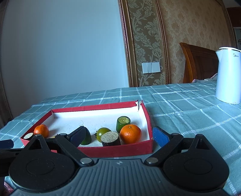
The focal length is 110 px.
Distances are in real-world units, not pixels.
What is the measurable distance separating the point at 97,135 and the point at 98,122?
9.2 centimetres

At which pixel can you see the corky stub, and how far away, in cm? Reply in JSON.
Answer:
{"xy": [110, 138], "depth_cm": 19.0}

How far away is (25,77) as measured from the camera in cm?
73.7

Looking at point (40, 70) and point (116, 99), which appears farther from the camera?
point (40, 70)

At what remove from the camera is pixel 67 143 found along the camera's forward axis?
0.074 meters

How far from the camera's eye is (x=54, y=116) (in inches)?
14.30

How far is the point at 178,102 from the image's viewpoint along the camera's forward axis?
1.246 ft

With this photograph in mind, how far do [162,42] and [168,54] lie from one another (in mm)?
156

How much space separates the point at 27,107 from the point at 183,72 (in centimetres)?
163.9

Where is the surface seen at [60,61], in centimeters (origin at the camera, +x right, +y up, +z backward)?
(-47.7, 31.6, -79.1)

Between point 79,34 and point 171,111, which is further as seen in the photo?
point 79,34

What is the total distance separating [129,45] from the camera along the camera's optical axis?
796 mm

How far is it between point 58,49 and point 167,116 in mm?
909

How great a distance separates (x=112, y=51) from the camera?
85.2cm

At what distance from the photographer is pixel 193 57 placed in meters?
0.925

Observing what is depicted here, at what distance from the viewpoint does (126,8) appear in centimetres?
69.8

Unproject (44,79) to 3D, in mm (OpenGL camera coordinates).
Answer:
(-634, 180, -795)

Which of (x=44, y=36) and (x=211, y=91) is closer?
(x=211, y=91)
